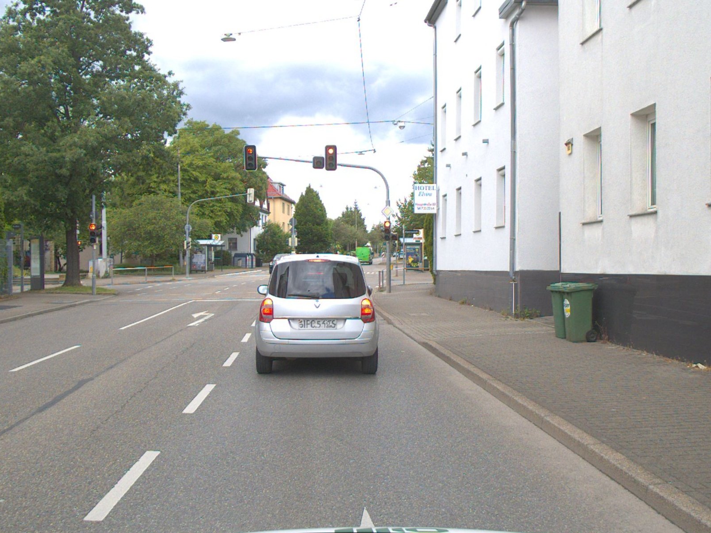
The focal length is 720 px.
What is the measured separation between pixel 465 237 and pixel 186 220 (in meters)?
42.1

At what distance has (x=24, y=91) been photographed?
99.4 feet

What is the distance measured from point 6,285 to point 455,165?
1906 cm

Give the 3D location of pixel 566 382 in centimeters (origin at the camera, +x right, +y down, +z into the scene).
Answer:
(244, 127, 829)

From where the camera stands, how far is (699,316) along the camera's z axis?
9.16 m

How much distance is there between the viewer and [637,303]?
10.8 meters

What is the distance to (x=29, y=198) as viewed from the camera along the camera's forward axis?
31.2m

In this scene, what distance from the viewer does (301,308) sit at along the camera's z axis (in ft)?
29.9

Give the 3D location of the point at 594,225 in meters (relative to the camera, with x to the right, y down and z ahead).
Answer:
(4.09, -0.67, 12.31)

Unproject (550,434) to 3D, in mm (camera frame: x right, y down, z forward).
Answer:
(1709, 1406, 6305)

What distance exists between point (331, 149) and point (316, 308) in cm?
2225

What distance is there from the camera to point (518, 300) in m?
16.8

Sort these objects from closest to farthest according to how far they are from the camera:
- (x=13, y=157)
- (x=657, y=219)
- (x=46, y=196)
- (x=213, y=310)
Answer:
1. (x=657, y=219)
2. (x=213, y=310)
3. (x=13, y=157)
4. (x=46, y=196)

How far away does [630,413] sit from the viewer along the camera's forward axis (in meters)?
6.58

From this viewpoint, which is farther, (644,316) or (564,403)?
(644,316)

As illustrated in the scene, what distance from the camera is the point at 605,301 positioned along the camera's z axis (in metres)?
12.0

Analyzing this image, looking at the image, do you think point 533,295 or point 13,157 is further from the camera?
point 13,157

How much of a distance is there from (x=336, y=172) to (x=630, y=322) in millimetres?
21101

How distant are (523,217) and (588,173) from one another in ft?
13.3

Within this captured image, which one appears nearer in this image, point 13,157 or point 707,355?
point 707,355

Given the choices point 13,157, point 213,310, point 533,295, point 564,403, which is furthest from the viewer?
point 13,157

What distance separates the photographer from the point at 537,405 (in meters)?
7.11

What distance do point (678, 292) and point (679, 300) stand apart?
0.11 metres
